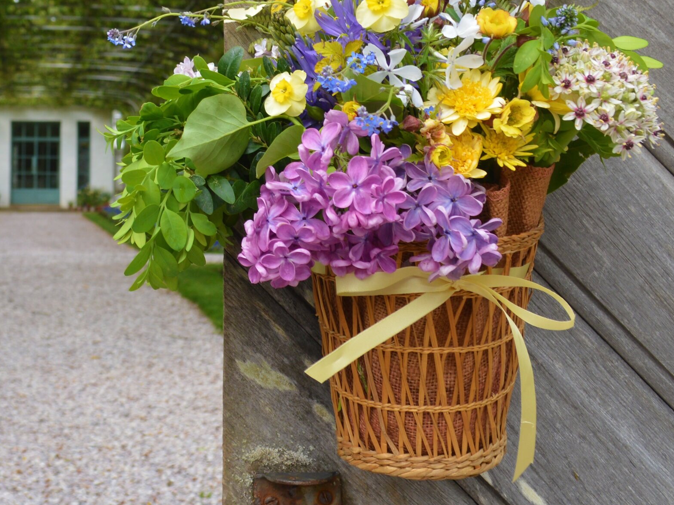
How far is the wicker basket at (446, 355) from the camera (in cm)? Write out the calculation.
Edges: (499, 239), (498, 464)
Physical size ≈ 24.6 cm
Size in the image = √((499 - 498)² + (464 - 239)²) = 225 px
Focal length ≈ 830 px
Depth = focal length · physical size / size in the image = 830 · 24.6 / 225 = 90.7 cm
